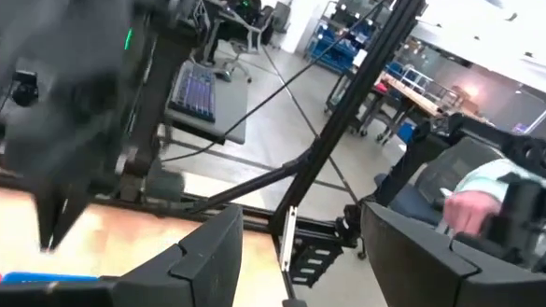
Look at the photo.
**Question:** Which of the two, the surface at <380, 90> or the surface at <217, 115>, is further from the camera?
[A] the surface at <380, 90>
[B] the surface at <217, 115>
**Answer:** [A]

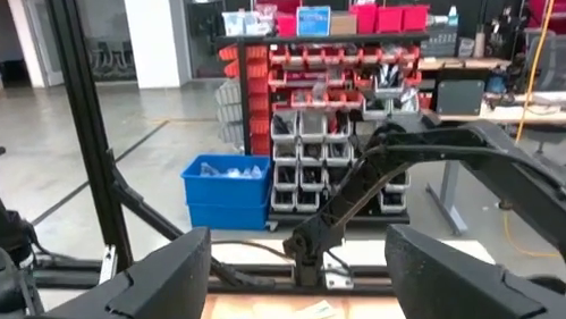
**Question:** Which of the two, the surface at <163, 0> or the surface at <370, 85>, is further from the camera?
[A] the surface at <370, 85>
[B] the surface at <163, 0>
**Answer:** [B]

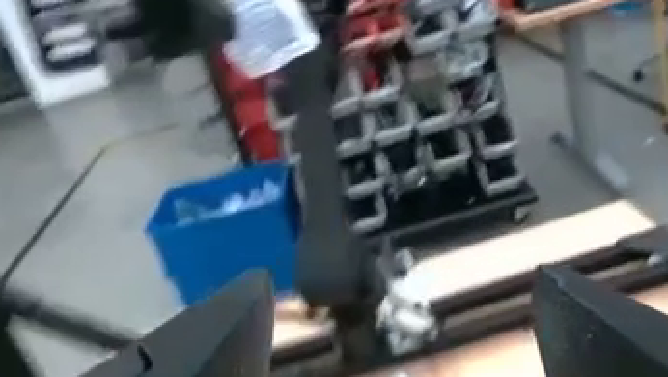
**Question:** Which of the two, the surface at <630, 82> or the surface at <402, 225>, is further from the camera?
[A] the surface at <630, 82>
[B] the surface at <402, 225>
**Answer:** [A]

